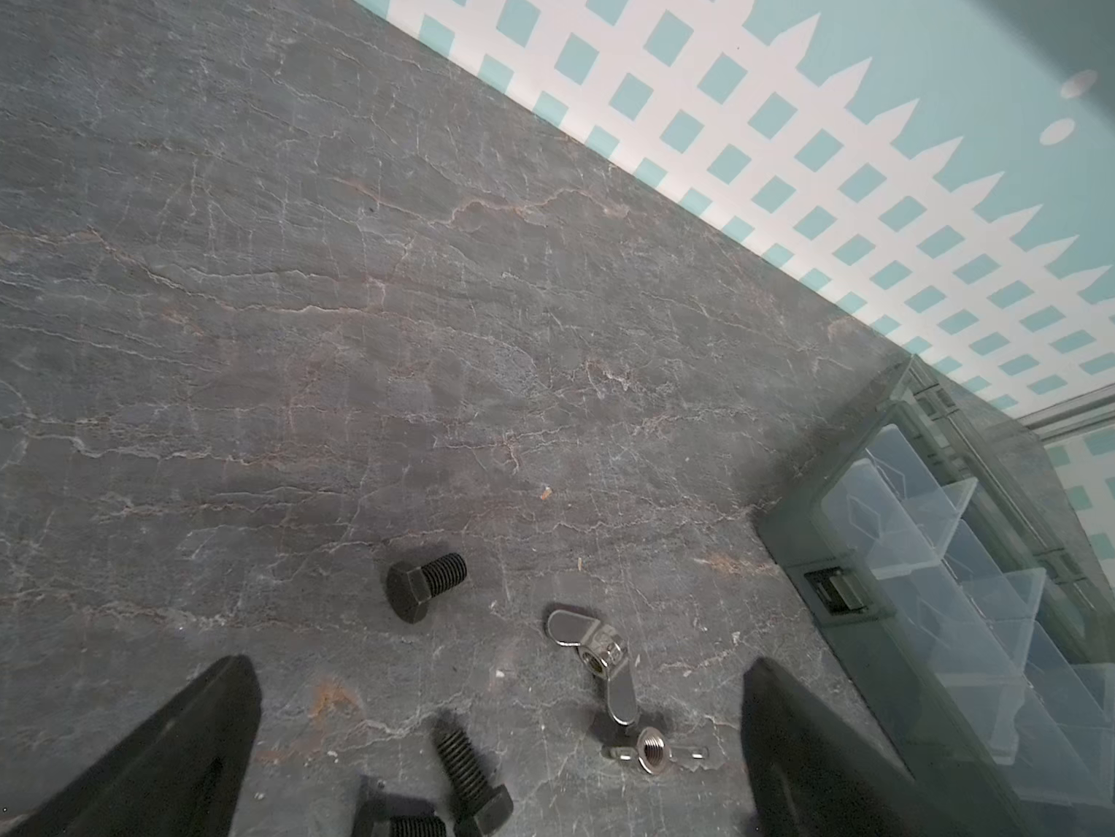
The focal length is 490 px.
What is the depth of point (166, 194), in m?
0.255
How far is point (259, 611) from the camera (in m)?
0.195
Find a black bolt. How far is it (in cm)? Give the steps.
Pixel: (413, 583)
Edge pixels: (392, 606), (448, 554)
Size in pixels = √((448 − 392)² + (606 − 554)²) = 76 px
Real size ≈ 3.2 cm
Depth = focal length × real size / size in pixels = 490 × 3.2 / 76 = 20.6 cm
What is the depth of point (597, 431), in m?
0.313
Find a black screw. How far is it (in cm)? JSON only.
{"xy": [408, 832], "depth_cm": 17.4}
